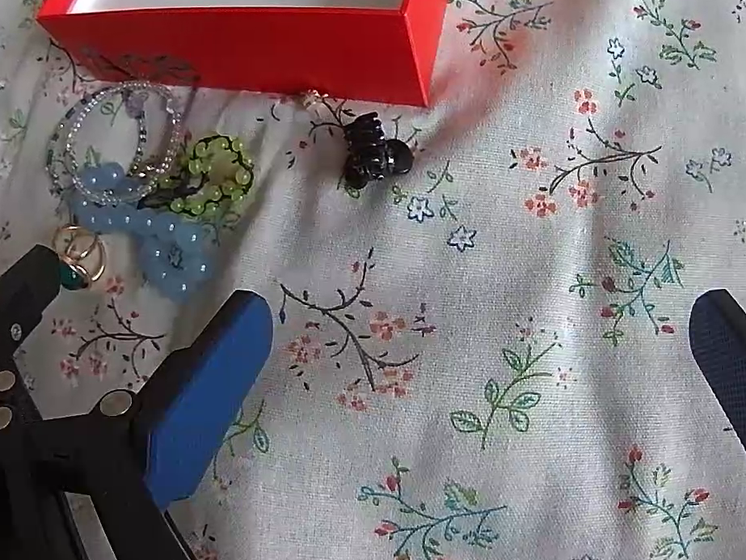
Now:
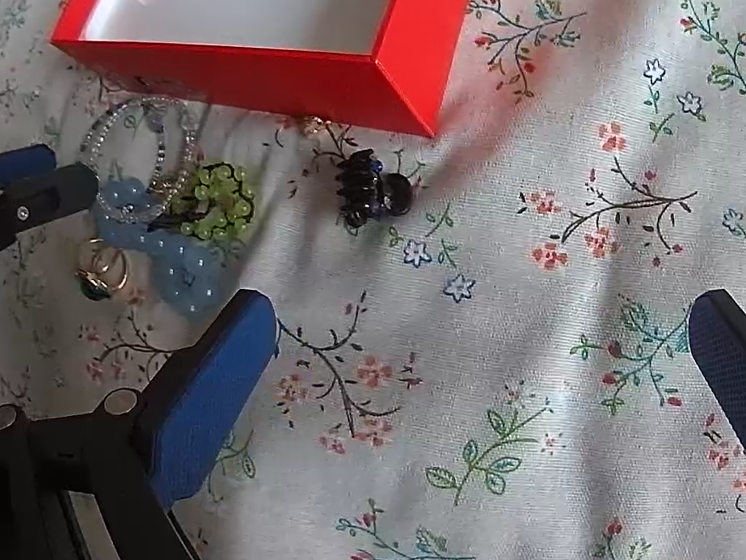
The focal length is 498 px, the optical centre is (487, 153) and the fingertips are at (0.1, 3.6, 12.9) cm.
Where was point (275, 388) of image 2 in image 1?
[285, 353]
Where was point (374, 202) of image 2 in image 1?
[382, 158]
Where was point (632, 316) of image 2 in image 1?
[619, 253]
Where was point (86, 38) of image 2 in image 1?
[79, 12]
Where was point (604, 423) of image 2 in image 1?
[608, 354]
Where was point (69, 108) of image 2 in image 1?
[38, 98]
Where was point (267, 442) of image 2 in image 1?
[280, 409]
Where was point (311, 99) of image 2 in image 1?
[316, 69]
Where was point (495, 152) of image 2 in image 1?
[486, 115]
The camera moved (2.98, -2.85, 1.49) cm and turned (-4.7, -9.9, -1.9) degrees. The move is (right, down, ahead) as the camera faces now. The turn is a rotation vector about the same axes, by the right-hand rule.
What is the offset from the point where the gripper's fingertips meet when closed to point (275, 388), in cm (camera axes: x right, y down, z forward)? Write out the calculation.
Match in image 1: (285, 353)
Lens distortion: too large to triangulate
Estimated depth ≈ 14.5 cm
Right of the camera ≈ -7.2 cm
Down from the camera ≈ 8.0 cm
From the fingertips = (right, down, depth) - fingertips = (-7.2, 8.0, 14.5) - (0.1, 3.6, 12.9) = (-7.3, 4.4, 1.6) cm
Between the fingers? no
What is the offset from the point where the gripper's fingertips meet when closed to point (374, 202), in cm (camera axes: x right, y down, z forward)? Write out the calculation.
Match in image 1: (382, 158)
Lens distortion: small
Corrected for the turn = (382, 158) rotated by (4.7, 9.9, 1.9) degrees = (470, 115)
Shift in x = 470 - 374 = 96 px
Pixels from centre = 470 - 487 = -17 px
Depth = (focal length * move right - pixels from centre * move ahead) / shift = (498 * 2.98 - (-17) * 1.49) / 96 = (1484.04 - (-25.33)) / 96 = 1509.37 / 96 = 15.7 cm
Right of the camera = (x - centre x) * depth / focal length = (374 - 487) * 15.7 / 498 = -3.6 cm
Down from the camera = (y - centre y) * depth / focal length = (202 - 153) * 15.7 / 498 = 1.5 cm
From the fingertips = (right, down, depth) - fingertips = (-3.6, 1.5, 15.7) - (0.1, 3.6, 12.9) = (-3.7, -2.1, 2.8) cm
Between the fingers? no
